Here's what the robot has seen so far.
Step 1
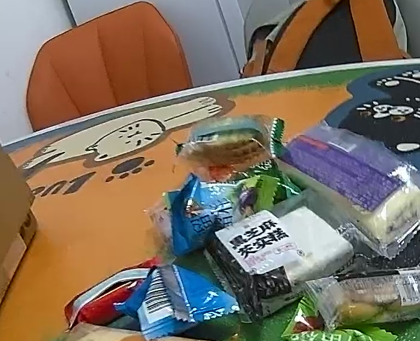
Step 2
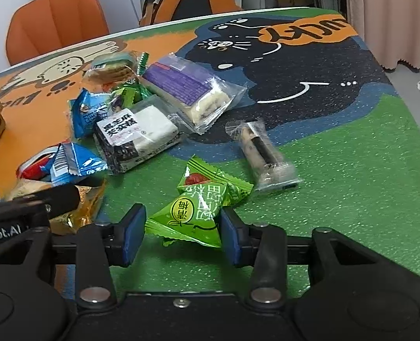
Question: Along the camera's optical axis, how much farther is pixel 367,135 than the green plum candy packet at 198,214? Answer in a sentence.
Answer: Pixel 367,135 sits deeper in the scene than the green plum candy packet at 198,214, by 7.0 cm.

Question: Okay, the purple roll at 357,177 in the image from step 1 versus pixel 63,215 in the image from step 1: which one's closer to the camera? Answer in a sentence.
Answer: Measured from the camera, the closer of the purple roll at 357,177 in the image from step 1 and pixel 63,215 in the image from step 1 is the purple roll at 357,177 in the image from step 1.

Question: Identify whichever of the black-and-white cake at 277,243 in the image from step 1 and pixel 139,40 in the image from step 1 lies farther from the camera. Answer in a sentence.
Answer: Of the black-and-white cake at 277,243 in the image from step 1 and pixel 139,40 in the image from step 1, the one farther from the camera is pixel 139,40 in the image from step 1.

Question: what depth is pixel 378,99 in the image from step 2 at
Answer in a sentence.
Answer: The distance from the camera to pixel 378,99 in the image from step 2 is 23.1 cm.

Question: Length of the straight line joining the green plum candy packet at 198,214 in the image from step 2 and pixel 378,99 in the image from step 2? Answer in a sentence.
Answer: The green plum candy packet at 198,214 in the image from step 2 and pixel 378,99 in the image from step 2 sit about 20.5 cm from each other.

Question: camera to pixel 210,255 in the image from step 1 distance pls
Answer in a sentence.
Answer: Pixel 210,255 in the image from step 1 lies at roughly 24.7 cm from the camera.

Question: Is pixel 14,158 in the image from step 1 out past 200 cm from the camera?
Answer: no

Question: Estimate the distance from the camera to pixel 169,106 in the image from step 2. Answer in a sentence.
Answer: Looking through the camera, pixel 169,106 in the image from step 2 is about 25.3 cm away.

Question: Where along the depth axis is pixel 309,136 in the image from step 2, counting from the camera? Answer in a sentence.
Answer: The distance between the lens and pixel 309,136 in the image from step 2 is 21.9 cm.

